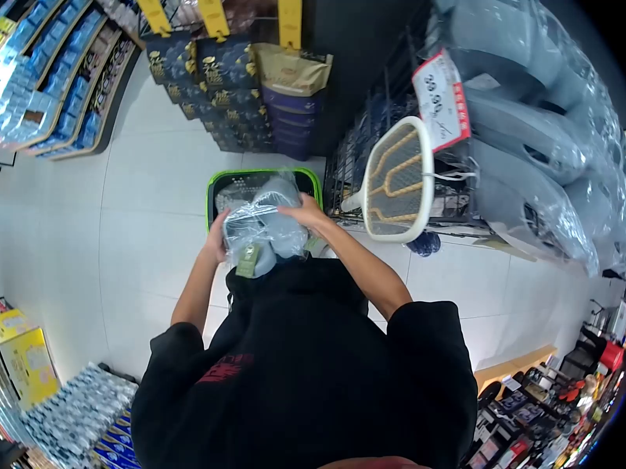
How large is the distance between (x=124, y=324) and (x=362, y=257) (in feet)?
6.877

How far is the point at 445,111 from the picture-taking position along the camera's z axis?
0.251 m

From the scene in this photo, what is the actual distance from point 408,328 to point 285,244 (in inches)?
12.23

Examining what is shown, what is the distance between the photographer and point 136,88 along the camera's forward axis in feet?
4.363

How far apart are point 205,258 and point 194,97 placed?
534mm

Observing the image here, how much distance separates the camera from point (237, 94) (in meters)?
0.621

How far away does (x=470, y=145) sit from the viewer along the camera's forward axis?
218 millimetres

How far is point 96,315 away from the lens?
1462 mm

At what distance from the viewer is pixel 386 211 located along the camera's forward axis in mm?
633

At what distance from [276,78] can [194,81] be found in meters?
0.232

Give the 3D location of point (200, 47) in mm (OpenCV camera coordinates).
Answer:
(-270, -489, 426)

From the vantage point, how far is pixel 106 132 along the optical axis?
1.307m

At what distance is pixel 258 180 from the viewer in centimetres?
69.1

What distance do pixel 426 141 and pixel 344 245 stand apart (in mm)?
267

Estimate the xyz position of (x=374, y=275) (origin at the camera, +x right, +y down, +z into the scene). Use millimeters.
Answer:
(120, 78, 451)

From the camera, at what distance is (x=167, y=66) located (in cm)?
43.7

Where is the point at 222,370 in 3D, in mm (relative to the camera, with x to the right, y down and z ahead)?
(-98, 154, 224)

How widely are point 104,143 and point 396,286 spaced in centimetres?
228.4
